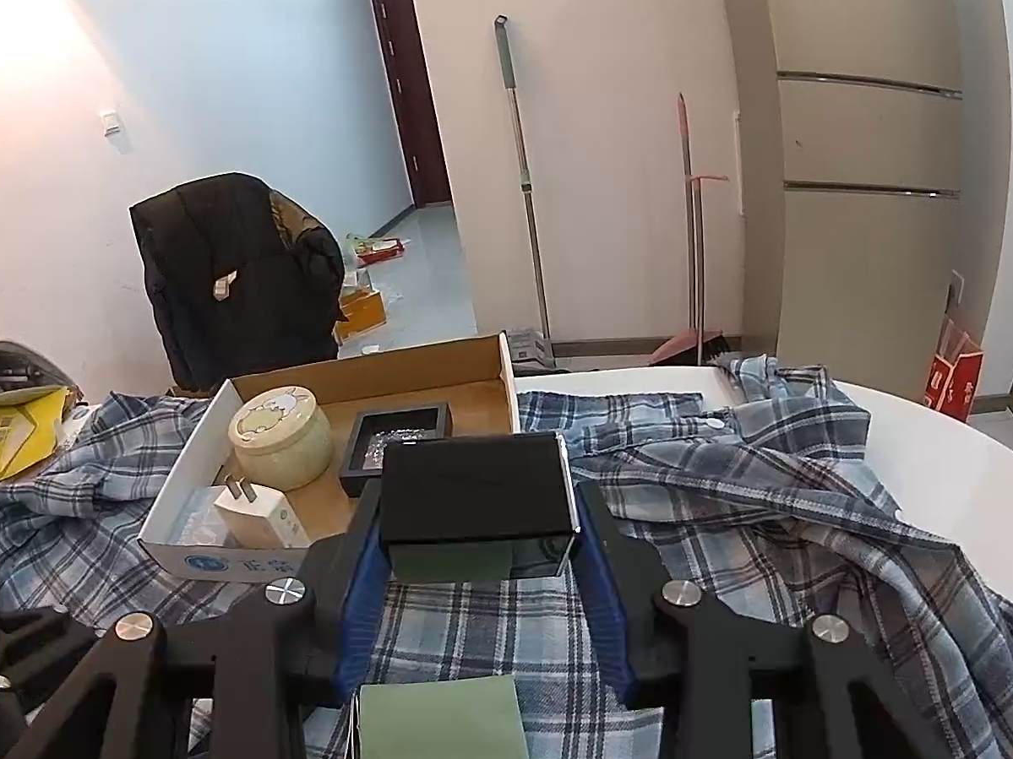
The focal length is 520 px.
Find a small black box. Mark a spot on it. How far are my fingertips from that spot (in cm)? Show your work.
Where the fingertips would meet: at (480, 503), depth ≈ 12.9 cm
Small black box: at (419, 423), depth ≈ 36.9 cm
Ahead = object depth - fingertip depth = 36.9 - 12.9 = 24.0 cm
Right of the fingertips ≈ -4.2 cm
Down from the fingertips ≈ 0.9 cm
Total distance = √(ahead² + right² + down²) = √(24.0² + (-4.2)² + 0.9²) = 24.4 cm
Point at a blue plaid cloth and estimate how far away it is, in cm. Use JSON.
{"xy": [762, 503], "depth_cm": 22.2}
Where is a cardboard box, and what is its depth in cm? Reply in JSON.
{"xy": [466, 373], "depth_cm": 40.9}
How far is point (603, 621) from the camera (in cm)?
7.8
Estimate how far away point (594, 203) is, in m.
1.56
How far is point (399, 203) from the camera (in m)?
4.20
